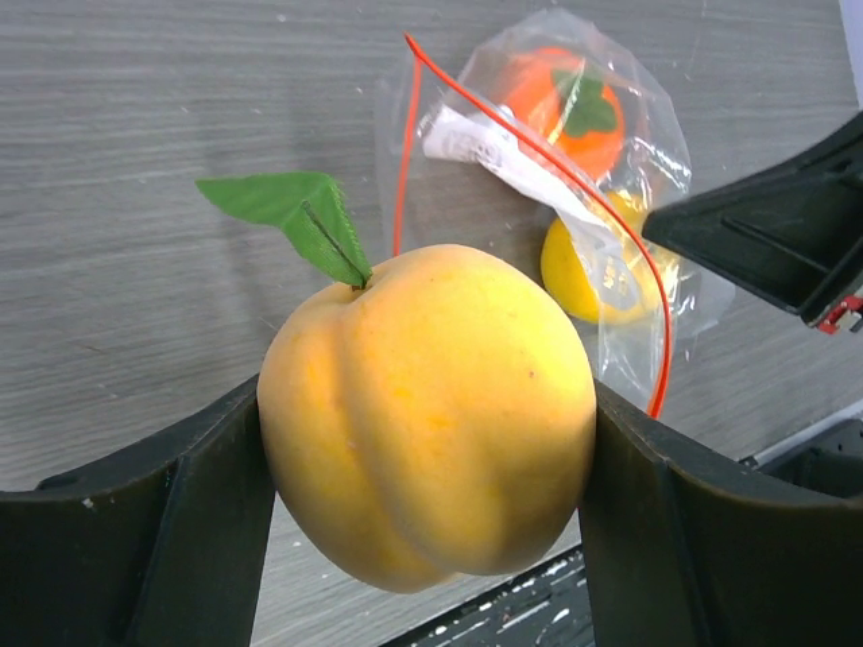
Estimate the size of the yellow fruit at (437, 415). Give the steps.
Actual size ≈ 6.9 cm
Endpoints: (266, 449), (592, 385)
Size in pixels = √((592 - 266)² + (449 - 385)²) = 332 px
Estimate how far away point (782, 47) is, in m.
0.512
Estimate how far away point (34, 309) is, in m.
0.225
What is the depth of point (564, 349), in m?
0.104
